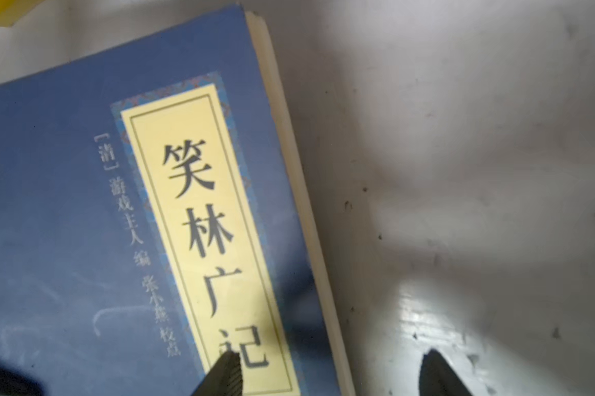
Does the book located at (99, 190) appear somewhere other than left of the photo's centre?
no

If a level laser beam moves upward across the image from its bottom, which of the book located at (99, 190) or the yellow label located at (177, 128) does it cross first?
the book

Which way should the book located at (99, 190) be pushed to move it toward the middle of the photo, left or right?
right

Going to the yellow label located at (177, 128) and then back again, does the gripper move rightward first, in the camera's view?
no

